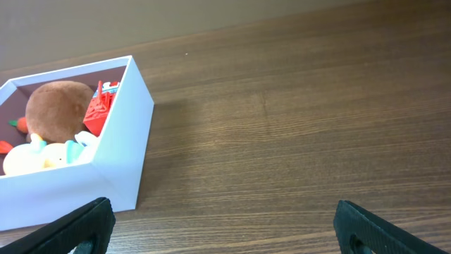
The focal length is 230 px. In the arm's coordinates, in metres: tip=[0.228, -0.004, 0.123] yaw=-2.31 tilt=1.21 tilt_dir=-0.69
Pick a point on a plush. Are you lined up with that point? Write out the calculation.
Plush: pixel (58, 101)
Spot straight below the gripper: below the image
Offset right in the image ~ -0.222 m
Offset up in the image ~ 0.182 m
Image right, in the arm's axes = (cos(yaw), sin(yaw)) = (cos(-2.31), sin(-2.31)) = (-0.674, -0.739)
Image up, in the arm's axes = (-sin(yaw), cos(yaw)) = (0.739, -0.674)
Move = offset right * image right + offset up * image up = -0.222 * (-0.674, -0.739) + 0.182 * (0.739, -0.674) = (0.284, 0.041) m
New position = tip + move = (0.228, -0.004) + (0.284, 0.041) = (0.512, 0.037) m
Length of the move = sqrt(0.284**2 + 0.041**2) = 0.287 m
Lined up (within 0.02 m)? 0.287 >= 0.02, so no
